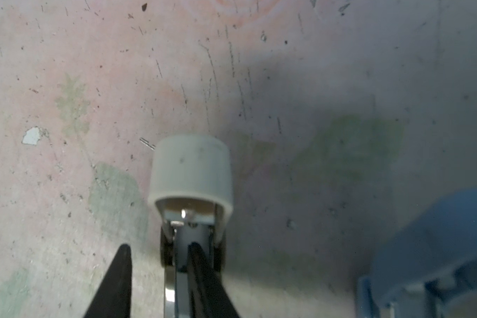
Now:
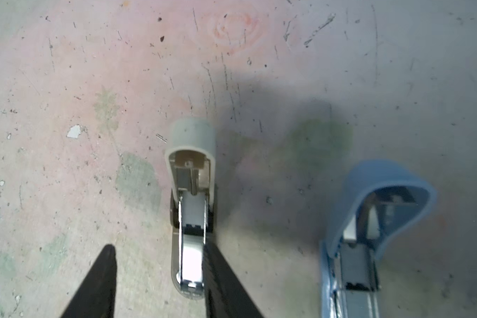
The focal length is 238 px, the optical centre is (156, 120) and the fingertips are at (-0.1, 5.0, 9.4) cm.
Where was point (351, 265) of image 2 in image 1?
[407, 316]
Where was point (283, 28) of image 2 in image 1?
out of view
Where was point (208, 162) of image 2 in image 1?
[218, 209]
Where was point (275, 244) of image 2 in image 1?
[298, 280]
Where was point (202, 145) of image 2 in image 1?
[210, 187]
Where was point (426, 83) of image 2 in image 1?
out of view
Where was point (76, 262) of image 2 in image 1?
[42, 304]
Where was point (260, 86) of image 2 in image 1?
[279, 70]
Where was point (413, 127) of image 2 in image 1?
out of view
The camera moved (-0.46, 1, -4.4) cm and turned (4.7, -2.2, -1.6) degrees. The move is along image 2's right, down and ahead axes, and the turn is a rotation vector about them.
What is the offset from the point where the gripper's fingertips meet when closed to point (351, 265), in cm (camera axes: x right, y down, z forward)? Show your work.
In image 1: (407, 316)
Lens distortion: small
With the camera's turn undone = (407, 316) rotated by (-4.7, 2.2, 1.6) degrees = (442, 370)
Disparity in y = 370 − 265 = 105 px
Pixels from centre = 370 − 120 = 250 px
Depth = (focal length × move down − pixels from centre × move ahead) ÷ disparity = (238 × 1 − 250 × (-4.4)) ÷ 105 = (238 − (-1100)) ÷ 105 = 1338 ÷ 105 = 12.7 cm
Right of the camera ≈ 10.4 cm
Down from the camera ≈ 7.2 cm
Offset = (right, down, depth) − fingertips = (10.4, 7.2, 12.7) − (-0.1, 5.0, 9.4) = (10.5, 2.2, 3.3) cm
If I closed now, would that point be between the fingertips? no
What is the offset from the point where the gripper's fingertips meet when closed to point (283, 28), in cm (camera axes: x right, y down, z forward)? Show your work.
In image 1: out of view, so can't triangulate
Depth ≈ 16.6 cm
Right of the camera ≈ 8.9 cm
Down from the camera ≈ -6.0 cm
Offset = (right, down, depth) − fingertips = (8.9, -6.0, 16.6) − (-0.1, 5.0, 9.4) = (9.0, -11.0, 7.2) cm
If I closed now, would that point be between the fingertips? no
